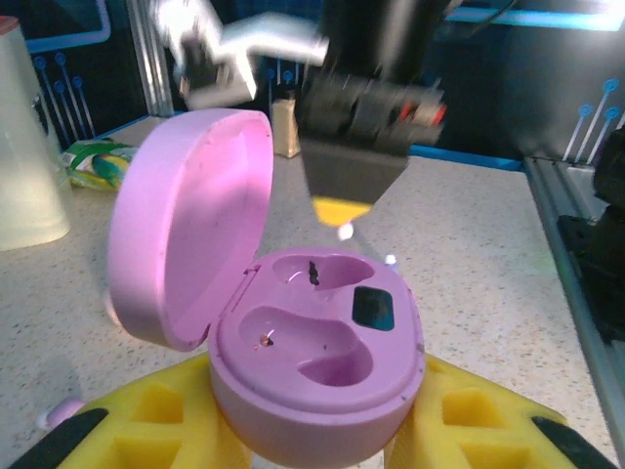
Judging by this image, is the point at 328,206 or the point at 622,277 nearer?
the point at 328,206

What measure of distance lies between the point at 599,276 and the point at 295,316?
0.412 m

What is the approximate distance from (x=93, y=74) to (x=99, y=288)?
498 millimetres

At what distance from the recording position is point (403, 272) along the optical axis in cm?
38.5

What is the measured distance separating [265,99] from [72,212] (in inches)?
16.93

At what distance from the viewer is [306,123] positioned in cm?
18.6

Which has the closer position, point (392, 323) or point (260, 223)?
point (392, 323)

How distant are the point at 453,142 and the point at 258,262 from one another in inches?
26.20

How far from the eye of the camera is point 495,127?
64.2 cm

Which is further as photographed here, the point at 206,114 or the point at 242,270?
the point at 242,270

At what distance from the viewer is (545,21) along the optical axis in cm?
54.8

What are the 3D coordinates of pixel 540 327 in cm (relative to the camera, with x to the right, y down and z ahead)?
(19.8, 8.1, 32.7)

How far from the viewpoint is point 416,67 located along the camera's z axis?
0.176 meters

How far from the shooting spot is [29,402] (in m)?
0.257

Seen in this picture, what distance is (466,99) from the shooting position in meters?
0.634

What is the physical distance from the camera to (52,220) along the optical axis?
40.2cm

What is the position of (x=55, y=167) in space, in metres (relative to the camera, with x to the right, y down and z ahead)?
(-0.280, -0.072, 0.409)
